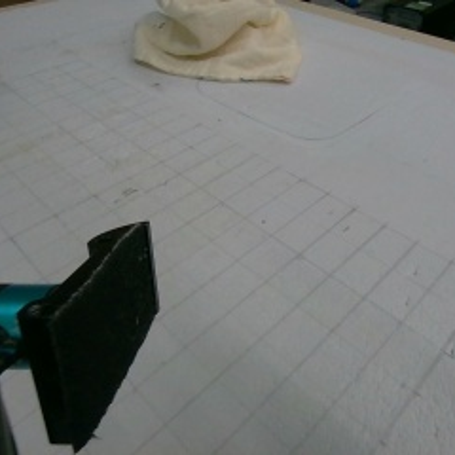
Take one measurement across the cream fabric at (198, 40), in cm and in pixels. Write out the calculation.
True size ≈ 15.2 cm
Edge pixels: (135, 40), (296, 40)
Size in the image = 296 − 135 = 161 px
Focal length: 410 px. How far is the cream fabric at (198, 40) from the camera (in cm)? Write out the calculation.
Depth = focal length × true size ÷ size in the image = 410 × 15.2 ÷ 161 = 38.7 cm
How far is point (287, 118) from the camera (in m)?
0.306
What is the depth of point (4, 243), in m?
0.210
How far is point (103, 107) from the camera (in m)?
0.317
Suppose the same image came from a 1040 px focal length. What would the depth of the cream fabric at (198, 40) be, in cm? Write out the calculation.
Depth = focal length × true size ÷ size in the image = 1040 × 15.2 ÷ 161 = 98.2 cm
